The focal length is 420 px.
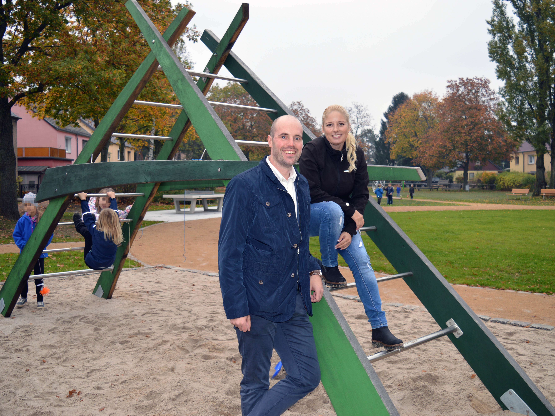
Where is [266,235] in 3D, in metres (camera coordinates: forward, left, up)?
(1.95, 0.05, -0.13)

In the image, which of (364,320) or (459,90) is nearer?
(364,320)

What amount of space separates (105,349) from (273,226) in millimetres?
2976

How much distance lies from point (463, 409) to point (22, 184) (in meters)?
36.5

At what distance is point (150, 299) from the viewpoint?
231 inches

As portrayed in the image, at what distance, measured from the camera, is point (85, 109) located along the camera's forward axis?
1472 cm

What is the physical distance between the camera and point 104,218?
4.67 meters

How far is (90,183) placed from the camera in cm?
297

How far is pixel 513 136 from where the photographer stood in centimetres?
2921

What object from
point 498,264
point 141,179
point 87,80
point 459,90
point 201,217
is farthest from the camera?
point 459,90

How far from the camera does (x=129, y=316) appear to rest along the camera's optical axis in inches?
200

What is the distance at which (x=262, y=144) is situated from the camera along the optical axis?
3.83m

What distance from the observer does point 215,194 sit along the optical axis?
1821 centimetres

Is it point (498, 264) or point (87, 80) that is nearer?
point (498, 264)

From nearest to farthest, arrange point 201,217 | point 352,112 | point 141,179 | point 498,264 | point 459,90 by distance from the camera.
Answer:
point 141,179 → point 498,264 → point 201,217 → point 459,90 → point 352,112

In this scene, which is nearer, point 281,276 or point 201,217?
point 281,276

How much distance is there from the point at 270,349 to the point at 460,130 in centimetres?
4408

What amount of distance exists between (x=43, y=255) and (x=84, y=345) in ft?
6.27

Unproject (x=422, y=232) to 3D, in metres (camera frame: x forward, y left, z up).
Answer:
(12.55, -4.36, -0.73)

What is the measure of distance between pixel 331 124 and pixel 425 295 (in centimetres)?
143

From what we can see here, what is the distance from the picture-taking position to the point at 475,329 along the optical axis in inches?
111

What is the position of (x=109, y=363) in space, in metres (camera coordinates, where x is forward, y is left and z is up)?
(3.76, 1.49, -1.38)

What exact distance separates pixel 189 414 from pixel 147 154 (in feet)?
132
